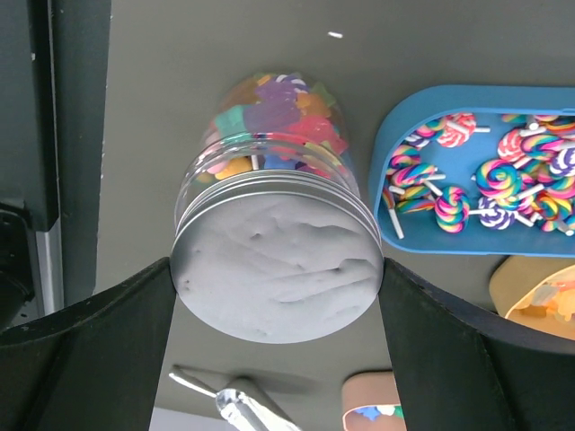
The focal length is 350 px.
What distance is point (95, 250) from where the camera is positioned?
32.1 centimetres

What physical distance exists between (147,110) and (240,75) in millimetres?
66

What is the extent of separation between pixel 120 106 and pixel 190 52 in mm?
61

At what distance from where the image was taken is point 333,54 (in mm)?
198

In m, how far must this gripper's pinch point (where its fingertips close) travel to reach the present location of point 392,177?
0.12

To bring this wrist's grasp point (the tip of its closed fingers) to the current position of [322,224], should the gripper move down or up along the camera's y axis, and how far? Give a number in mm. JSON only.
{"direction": "up", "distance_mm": 18}

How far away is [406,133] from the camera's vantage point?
0.18 m

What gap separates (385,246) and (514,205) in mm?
98

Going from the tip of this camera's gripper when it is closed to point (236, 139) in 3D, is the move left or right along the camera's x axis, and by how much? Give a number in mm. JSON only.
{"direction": "left", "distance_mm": 19}

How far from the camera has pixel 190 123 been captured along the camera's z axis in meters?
0.23

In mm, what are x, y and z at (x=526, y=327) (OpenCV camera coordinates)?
(53, 24, 77)

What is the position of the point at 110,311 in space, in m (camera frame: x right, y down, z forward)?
(-0.045, 0.023, 0.088)

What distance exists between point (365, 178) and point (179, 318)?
0.25 m

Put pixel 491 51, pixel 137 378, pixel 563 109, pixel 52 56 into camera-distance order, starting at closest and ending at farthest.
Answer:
1. pixel 137 378
2. pixel 563 109
3. pixel 491 51
4. pixel 52 56

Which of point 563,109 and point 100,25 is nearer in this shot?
point 563,109

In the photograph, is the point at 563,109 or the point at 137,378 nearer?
the point at 137,378

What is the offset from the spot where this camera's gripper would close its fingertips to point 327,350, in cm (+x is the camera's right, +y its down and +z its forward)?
(4.9, 13.1, 25.3)

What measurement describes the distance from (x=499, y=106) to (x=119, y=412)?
200mm

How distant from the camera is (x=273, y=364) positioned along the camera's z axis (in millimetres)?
427

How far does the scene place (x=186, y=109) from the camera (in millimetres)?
223

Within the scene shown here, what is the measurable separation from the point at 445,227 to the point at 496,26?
0.12 metres

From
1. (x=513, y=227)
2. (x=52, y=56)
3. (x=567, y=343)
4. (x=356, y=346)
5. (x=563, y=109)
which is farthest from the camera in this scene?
(x=356, y=346)

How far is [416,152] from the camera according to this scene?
216mm

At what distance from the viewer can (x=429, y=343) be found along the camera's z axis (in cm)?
9.4

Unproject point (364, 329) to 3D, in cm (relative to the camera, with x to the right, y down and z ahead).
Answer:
(8.1, 11.8, 37.2)

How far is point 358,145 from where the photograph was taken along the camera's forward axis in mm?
234

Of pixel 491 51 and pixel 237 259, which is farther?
pixel 491 51
